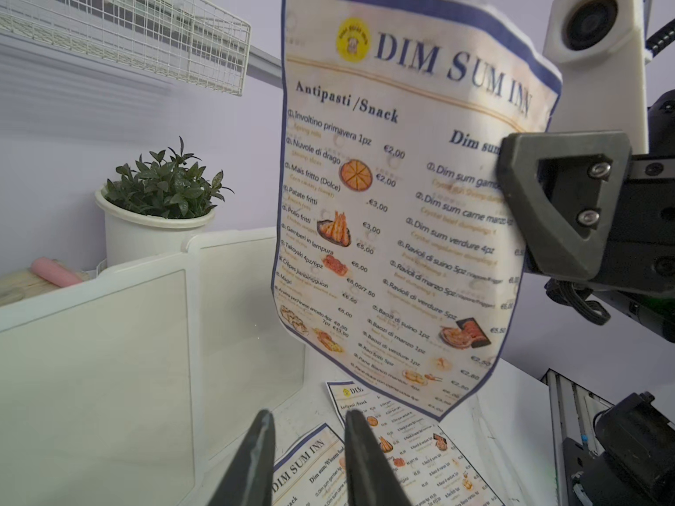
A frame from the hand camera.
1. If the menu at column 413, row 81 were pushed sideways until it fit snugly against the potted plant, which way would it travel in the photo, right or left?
left
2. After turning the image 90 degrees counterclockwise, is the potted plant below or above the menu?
below
